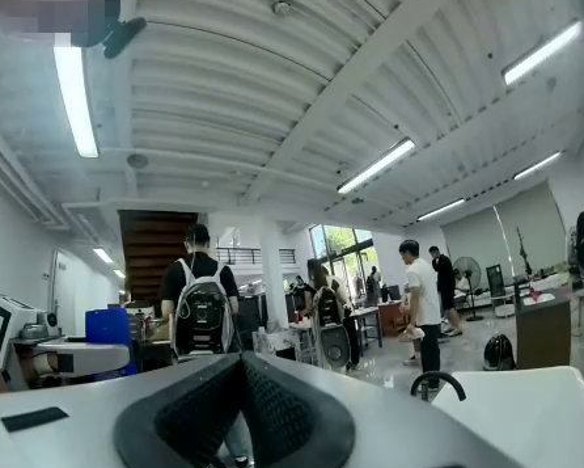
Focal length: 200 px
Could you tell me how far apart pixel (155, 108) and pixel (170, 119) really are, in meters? Approximately 0.19 meters.
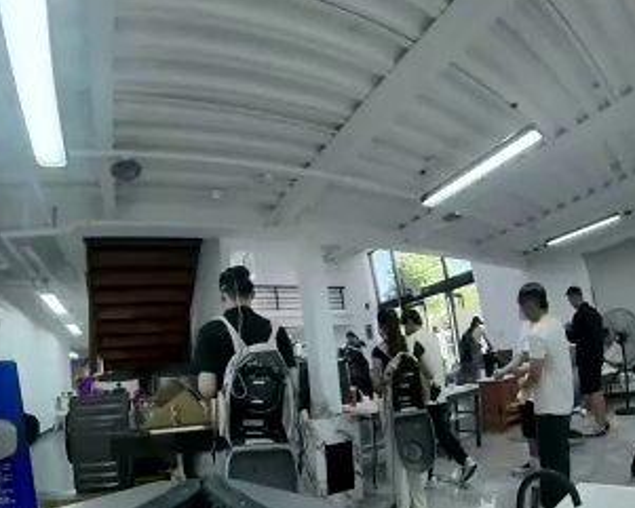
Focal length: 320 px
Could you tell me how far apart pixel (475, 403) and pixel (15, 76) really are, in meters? Approximately 5.12 meters.
